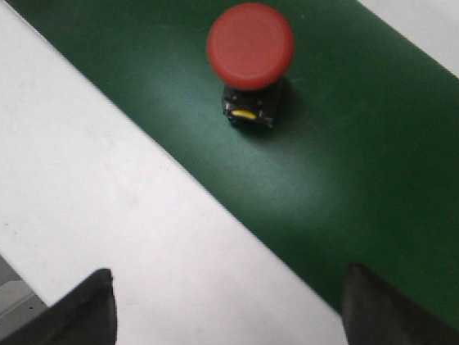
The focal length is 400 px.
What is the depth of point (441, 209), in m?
0.23
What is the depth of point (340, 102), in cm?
24.5
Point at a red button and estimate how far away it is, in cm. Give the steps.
Pixel: (249, 41)
Edge pixels: (220, 77), (281, 15)
Size in the image = √((281 - 220)² + (77 - 15)²) = 87 px
Actual size ≈ 3.8 cm
Depth = focal length · actual size / size in the image = 400 · 3.8 / 87 = 17.5 cm
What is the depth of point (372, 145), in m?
0.24
